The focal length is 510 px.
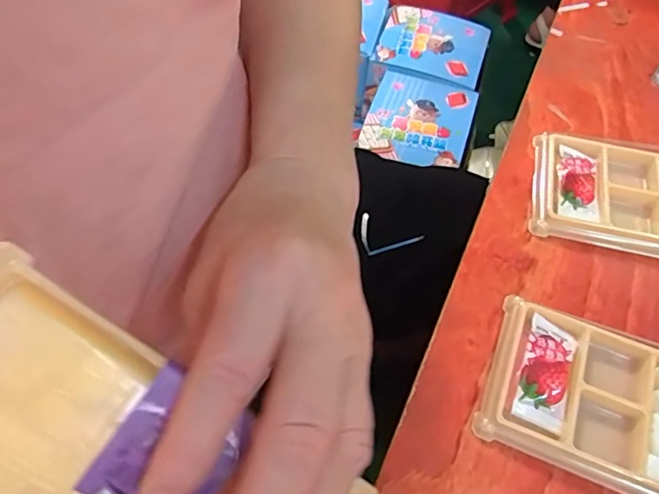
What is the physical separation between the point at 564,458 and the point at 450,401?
0.06 m

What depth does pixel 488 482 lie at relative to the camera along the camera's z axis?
245 mm

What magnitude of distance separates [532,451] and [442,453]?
0.04 meters

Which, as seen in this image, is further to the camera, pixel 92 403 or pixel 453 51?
pixel 453 51

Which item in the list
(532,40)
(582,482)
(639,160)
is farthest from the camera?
(532,40)

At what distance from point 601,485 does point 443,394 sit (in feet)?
0.27

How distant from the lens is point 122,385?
146 mm

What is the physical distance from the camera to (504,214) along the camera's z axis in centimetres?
32.2

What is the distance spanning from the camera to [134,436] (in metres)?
0.15

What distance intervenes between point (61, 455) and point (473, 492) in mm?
184

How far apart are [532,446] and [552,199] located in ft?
0.49

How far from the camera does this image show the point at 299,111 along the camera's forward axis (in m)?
0.25

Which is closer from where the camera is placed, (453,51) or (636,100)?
(636,100)

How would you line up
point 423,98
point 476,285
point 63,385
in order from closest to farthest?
point 63,385, point 476,285, point 423,98

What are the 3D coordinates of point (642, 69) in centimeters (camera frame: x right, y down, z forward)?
(23.6, -13.4, 38.0)

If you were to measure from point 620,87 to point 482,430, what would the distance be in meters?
0.28

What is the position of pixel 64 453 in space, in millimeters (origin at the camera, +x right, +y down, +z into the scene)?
(-74, 57, 143)

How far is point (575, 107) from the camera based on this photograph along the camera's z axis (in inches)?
14.31

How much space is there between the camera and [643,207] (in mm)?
319

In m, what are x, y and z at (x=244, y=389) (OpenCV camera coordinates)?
(-0.025, 0.042, 0.149)

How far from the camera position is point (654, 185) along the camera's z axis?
32.3 cm

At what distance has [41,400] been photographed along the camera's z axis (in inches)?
5.58

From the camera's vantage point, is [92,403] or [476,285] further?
[476,285]
